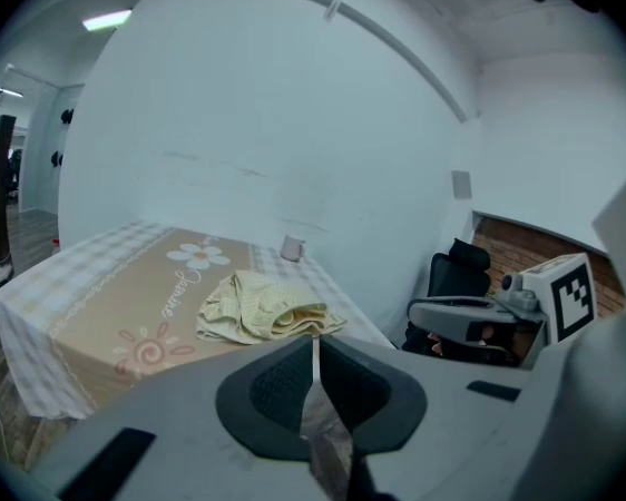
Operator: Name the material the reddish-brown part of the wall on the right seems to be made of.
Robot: brick
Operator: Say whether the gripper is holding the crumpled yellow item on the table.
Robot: no, it lies beyond the gripper
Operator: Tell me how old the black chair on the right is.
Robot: can't tell from the photo
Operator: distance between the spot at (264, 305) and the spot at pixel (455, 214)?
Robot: The distance from the spot at (264, 305) to the spot at pixel (455, 214) is 1520 mm.
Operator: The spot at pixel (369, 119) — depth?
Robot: The distance from the camera to the spot at pixel (369, 119) is 697 mm.
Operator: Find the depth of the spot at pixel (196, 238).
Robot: The spot at pixel (196, 238) is at a depth of 541 mm.
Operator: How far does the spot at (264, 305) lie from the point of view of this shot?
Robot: The distance from the camera to the spot at (264, 305) is 261 mm.
